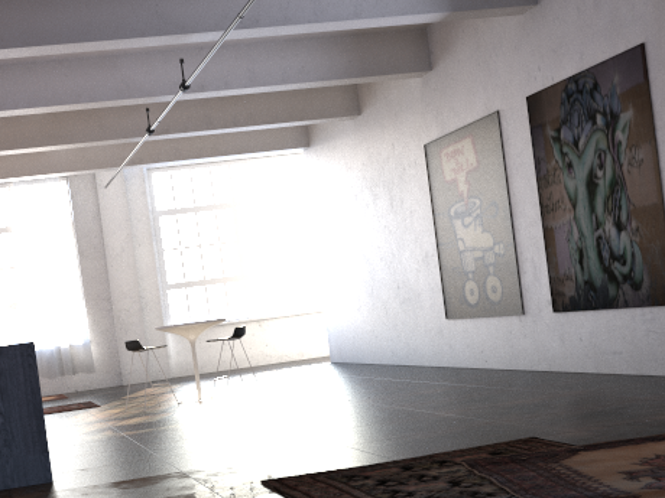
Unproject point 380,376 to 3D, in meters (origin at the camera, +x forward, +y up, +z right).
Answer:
(15.50, -1.54, 0.58)

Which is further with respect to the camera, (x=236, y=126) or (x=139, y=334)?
(x=139, y=334)

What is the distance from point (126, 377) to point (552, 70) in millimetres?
12132

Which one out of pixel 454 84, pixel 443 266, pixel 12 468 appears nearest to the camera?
pixel 12 468

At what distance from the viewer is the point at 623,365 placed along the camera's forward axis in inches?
447

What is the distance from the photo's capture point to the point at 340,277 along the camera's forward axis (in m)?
19.7

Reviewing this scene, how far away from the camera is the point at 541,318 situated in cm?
1288

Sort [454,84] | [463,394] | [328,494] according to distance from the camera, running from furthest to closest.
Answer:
[454,84], [463,394], [328,494]

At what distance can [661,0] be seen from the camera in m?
10.2

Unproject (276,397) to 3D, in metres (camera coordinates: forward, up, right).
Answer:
(14.01, -1.64, -0.61)

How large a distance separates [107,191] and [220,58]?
27.5 ft

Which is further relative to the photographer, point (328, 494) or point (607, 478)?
point (328, 494)

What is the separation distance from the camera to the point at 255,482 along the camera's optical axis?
718 centimetres

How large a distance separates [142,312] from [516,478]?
16967 millimetres

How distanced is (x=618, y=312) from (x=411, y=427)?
307 centimetres

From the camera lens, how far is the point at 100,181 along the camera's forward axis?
2226 cm

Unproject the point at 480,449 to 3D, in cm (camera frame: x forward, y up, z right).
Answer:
(728, -115, 84)

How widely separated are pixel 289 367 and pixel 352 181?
381 centimetres

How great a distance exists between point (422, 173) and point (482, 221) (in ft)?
6.03

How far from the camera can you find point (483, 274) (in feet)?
46.6

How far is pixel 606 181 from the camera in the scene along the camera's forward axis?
11.3 m

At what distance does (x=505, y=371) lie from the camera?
13544 mm

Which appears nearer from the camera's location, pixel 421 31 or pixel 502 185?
pixel 502 185
